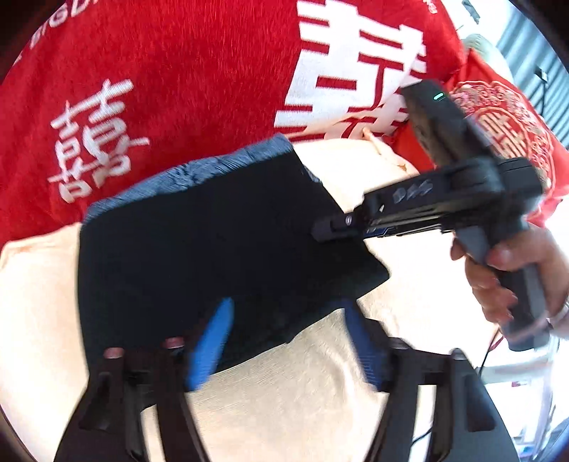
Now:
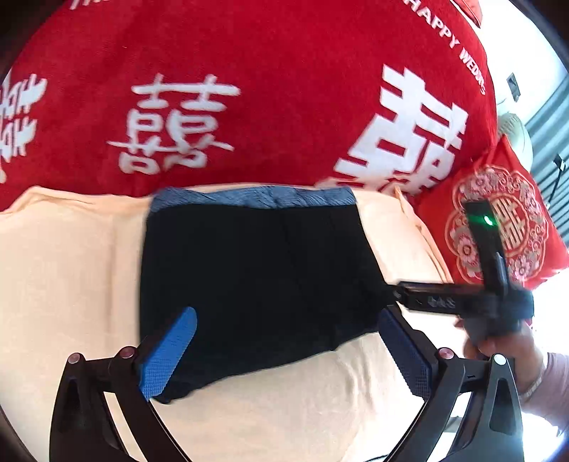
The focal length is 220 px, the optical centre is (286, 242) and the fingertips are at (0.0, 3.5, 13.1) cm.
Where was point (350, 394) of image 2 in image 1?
[341, 388]
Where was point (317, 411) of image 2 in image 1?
[300, 416]
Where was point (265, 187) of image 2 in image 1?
[180, 167]
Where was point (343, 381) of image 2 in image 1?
[329, 373]
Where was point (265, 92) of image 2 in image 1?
[161, 72]
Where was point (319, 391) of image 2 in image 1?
[299, 390]
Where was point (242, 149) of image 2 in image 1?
[161, 138]
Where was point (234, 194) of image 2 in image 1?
[146, 186]
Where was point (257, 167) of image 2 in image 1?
[183, 151]
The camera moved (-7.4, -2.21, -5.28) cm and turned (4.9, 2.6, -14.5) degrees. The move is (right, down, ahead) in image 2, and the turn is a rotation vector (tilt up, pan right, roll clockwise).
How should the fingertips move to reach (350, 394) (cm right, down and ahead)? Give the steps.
In image 1: (341, 388)
Lens distortion: too large to triangulate
Depth ≈ 22.6 cm
Right of the camera ≈ 8.3 cm
Down from the camera ≈ 19.7 cm
Offset = (right, down, depth) − fingertips = (8.3, 19.7, 22.6) − (0.0, 3.5, 13.1) = (8.3, 16.2, 9.5) cm
Between the fingers? no
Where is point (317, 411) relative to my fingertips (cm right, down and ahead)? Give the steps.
In image 1: (300, 416)
Lens distortion: too large to triangulate
Depth ≈ 20.3 cm
Right of the camera ≈ 3.7 cm
Down from the camera ≈ 20.2 cm
Offset = (right, down, depth) − fingertips = (3.7, 20.2, 20.3) − (0.0, 3.5, 13.1) = (3.7, 16.7, 7.2) cm
Between the fingers? no
